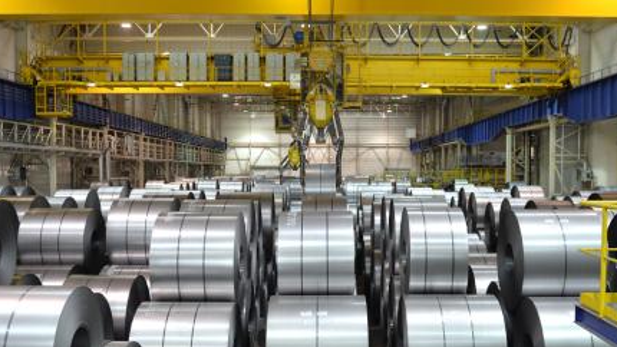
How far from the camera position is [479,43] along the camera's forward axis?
83.1 feet

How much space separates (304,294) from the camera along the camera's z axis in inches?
255

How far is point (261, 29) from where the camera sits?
21.2 m

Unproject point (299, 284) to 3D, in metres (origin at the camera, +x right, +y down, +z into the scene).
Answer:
(-0.10, 1.18, 6.45)

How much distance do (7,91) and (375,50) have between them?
1696 cm

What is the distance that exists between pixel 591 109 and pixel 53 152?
653 inches

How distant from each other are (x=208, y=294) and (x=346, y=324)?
1.48 m

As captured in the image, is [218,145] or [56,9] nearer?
[56,9]

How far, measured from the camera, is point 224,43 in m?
33.6

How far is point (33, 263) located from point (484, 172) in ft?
83.2

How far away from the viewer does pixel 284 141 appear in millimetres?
47819

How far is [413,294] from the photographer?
20.2 ft

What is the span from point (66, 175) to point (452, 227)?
2314 cm

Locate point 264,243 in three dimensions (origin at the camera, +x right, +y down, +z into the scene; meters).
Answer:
(-0.70, 1.12, 9.82)

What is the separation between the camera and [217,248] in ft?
19.7

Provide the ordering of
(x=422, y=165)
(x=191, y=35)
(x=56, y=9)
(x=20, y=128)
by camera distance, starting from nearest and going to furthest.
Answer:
(x=56, y=9)
(x=20, y=128)
(x=191, y=35)
(x=422, y=165)

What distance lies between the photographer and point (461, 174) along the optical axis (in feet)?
99.1

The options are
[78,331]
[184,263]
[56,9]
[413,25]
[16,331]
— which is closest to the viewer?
[16,331]

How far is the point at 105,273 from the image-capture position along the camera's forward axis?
24.1ft

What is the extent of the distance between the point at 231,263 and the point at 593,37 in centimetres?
1980

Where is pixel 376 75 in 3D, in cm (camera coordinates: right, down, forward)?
(223, -319, 1995)

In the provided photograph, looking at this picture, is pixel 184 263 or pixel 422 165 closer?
pixel 184 263
